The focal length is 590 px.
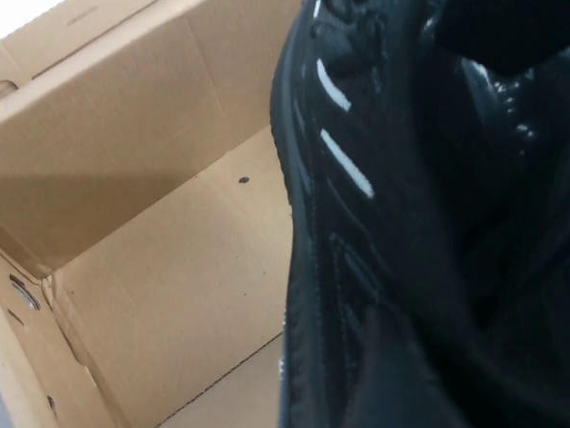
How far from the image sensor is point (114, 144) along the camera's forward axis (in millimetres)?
394

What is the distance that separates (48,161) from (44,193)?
24 mm

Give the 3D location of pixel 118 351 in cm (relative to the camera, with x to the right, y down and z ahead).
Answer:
(-10.9, 9.0, 38.7)

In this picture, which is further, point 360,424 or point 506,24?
point 506,24

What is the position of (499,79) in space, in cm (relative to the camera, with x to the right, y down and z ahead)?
(5.0, -3.1, 13.8)

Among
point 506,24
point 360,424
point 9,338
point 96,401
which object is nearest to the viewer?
point 360,424

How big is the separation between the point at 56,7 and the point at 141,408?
1.149 ft

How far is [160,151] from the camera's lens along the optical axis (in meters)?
0.420

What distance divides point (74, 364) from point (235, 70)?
0.735ft

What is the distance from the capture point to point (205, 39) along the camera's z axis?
0.387 meters

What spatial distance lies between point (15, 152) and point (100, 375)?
0.148m

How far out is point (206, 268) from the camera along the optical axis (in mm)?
409

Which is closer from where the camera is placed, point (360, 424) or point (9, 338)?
point (360, 424)

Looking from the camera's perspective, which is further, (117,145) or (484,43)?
(117,145)

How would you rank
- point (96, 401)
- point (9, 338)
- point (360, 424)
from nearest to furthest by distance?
point (360, 424) < point (9, 338) < point (96, 401)

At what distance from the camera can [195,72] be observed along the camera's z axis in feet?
1.303

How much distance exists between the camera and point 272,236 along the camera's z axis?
413 millimetres

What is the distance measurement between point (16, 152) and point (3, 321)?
121 millimetres

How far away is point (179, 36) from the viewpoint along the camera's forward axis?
37.4 cm

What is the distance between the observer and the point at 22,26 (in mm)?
506

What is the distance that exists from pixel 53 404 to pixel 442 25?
22.7 cm

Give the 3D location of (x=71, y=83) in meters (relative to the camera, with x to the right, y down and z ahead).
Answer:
(-0.126, -0.076, 0.351)

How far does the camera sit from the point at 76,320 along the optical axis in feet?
1.326
